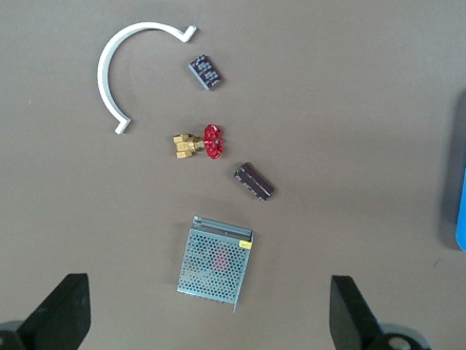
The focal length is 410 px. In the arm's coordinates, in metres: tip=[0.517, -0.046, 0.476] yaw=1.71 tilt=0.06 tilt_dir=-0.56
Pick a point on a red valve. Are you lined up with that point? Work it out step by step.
Red valve: pixel (214, 139)
Where the gripper would land: (240, 141)
Gap right in the image ≈ -0.037 m
Gap up in the image ≈ 0.009 m
Image right, in the arm's axes = (cos(yaw), sin(yaw)) = (cos(1.71), sin(1.71)) = (-0.139, 0.990)
Image up, in the arm's axes = (-sin(yaw), cos(yaw)) = (-0.990, -0.139)
Move = gap right · image right + gap up · image up = -0.037 · (-0.139, 0.990) + 0.009 · (-0.990, -0.139) = (-0.004, -0.038) m
New position = tip + move = (0.517, -0.046) + (-0.004, -0.038) = (0.513, -0.084) m
Distance to move = √((-0.004)² + (-0.038)²) = 0.038 m
Lined up (within 0.02 m)? 0.038 ≥ 0.02, so no
